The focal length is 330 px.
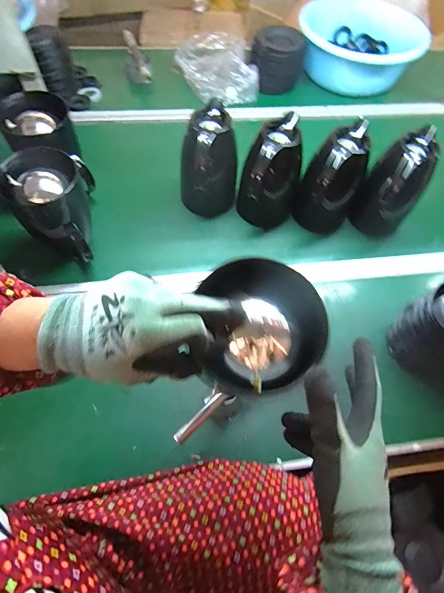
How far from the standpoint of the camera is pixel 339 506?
23.7 centimetres

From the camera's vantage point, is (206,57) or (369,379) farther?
(206,57)

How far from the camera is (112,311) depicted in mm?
249

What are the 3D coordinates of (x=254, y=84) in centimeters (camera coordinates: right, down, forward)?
(9.4, -61.0, 96.0)

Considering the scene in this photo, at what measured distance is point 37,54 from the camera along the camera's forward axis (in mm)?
810

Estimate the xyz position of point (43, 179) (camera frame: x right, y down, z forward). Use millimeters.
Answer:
(-311, -204, 580)

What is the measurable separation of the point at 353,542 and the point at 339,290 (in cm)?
52.5

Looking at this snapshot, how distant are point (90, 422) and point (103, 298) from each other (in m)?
0.373

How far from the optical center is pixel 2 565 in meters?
0.212

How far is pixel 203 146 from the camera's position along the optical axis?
2.008 feet

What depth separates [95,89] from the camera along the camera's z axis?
95.4 cm

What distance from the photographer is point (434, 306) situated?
548 mm

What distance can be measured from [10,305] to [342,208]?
66.0cm

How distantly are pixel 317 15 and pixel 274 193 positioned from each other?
0.850m

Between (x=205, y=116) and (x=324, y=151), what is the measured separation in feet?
0.798

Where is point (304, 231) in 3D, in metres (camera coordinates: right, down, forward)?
(0.191, -0.151, 0.773)

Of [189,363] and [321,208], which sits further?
[321,208]

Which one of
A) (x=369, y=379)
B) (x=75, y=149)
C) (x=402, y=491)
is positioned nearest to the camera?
(x=369, y=379)

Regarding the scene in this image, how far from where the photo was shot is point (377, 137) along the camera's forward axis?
105.5cm

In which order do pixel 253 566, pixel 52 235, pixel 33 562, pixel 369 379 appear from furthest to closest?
pixel 52 235, pixel 253 566, pixel 369 379, pixel 33 562

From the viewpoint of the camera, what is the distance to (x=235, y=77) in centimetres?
94.1

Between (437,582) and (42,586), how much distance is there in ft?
2.034

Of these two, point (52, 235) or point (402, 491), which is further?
point (52, 235)
